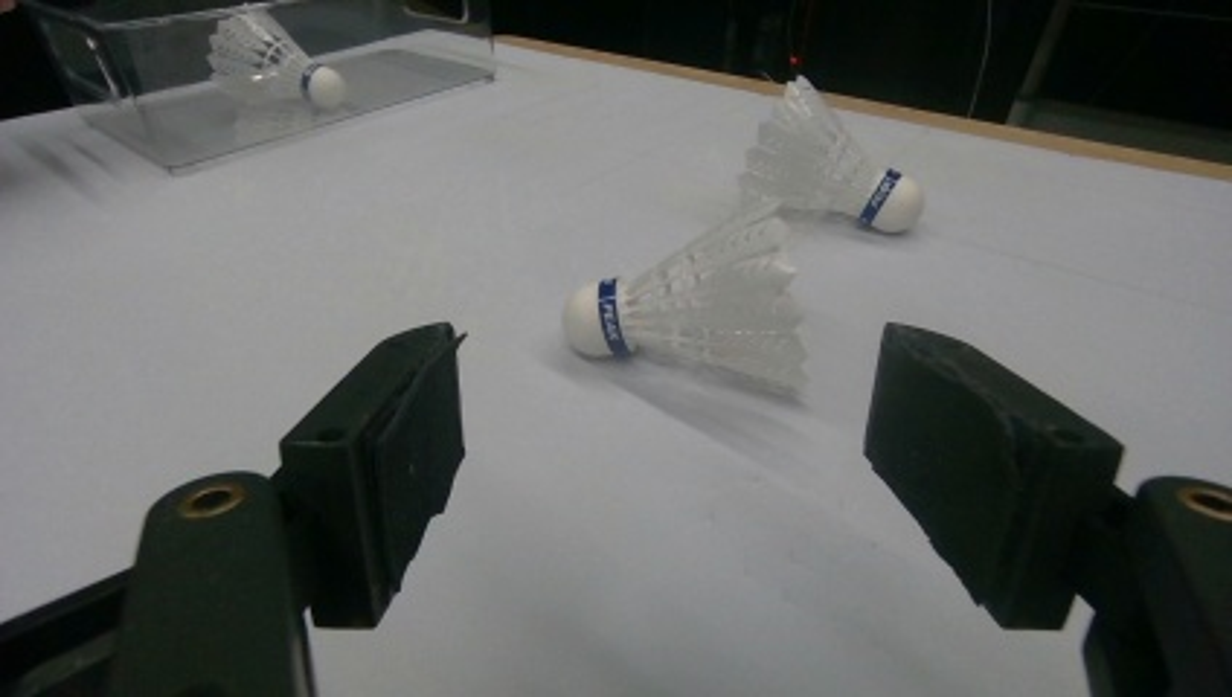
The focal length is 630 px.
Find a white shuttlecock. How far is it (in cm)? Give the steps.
Pixel: (809, 169)
Edges: (761, 122), (869, 224)
Apparent span = √((869 - 761)² + (224 - 122)²) = 149 px
Physical span ≈ 6.8 cm
Depth = focal length · physical span / apparent span = 630 · 6.8 / 149 = 28.8 cm
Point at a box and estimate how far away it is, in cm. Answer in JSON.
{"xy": [405, 50], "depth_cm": 42.7}
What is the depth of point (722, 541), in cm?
16.1
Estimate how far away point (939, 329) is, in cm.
23.1
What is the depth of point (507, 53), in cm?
56.6
